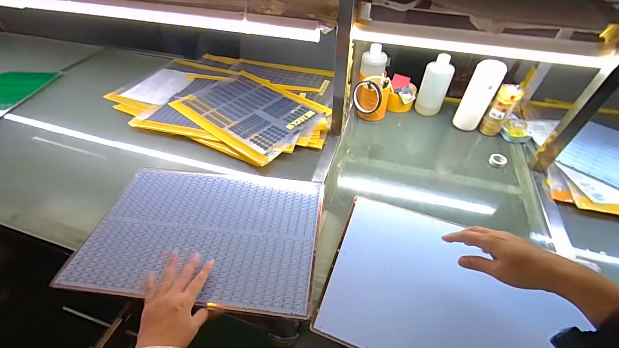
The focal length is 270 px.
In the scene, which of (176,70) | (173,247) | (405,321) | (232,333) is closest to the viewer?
(405,321)

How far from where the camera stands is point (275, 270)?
0.501 meters

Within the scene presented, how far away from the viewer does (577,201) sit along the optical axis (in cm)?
60.6

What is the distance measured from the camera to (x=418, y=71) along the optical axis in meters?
0.767

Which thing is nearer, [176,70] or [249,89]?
[249,89]

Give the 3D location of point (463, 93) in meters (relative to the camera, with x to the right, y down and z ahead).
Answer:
(0.408, -0.215, 0.725)

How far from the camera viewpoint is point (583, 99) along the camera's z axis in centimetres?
51.4

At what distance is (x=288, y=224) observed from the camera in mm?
568

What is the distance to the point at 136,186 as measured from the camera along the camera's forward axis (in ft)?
2.092

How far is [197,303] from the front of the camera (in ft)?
1.497

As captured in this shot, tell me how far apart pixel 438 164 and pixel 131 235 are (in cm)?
86.7

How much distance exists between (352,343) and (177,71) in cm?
102.9

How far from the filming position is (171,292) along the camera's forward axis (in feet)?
1.411

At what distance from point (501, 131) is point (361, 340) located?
0.650 m

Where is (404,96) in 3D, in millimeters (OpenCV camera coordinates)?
(276, -226, 796)

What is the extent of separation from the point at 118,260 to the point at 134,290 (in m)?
0.081

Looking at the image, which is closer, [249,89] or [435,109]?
[435,109]

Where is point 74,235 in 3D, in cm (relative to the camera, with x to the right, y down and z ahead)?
(-49.1, 12.9, 57.1)

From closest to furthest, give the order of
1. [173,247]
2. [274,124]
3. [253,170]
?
[173,247] < [253,170] < [274,124]

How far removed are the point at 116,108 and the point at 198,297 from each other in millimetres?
694

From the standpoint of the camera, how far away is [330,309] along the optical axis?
0.462 m

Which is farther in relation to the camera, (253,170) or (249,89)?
(249,89)

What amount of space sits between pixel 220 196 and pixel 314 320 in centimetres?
32.7
